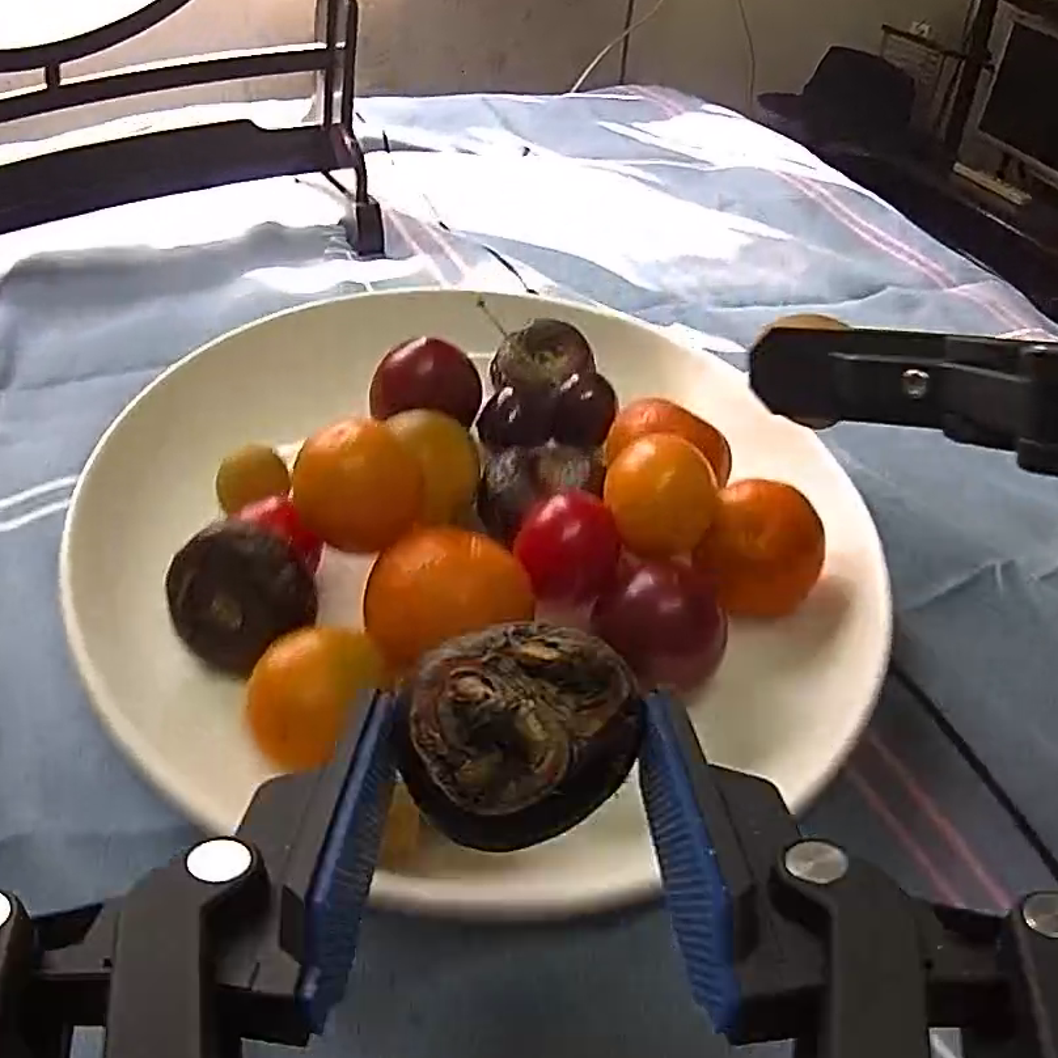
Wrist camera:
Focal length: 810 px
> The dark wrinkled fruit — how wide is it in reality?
About 0.036 m.
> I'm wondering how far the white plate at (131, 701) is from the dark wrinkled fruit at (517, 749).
About 0.119 m.
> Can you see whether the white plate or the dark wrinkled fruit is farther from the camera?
The white plate.
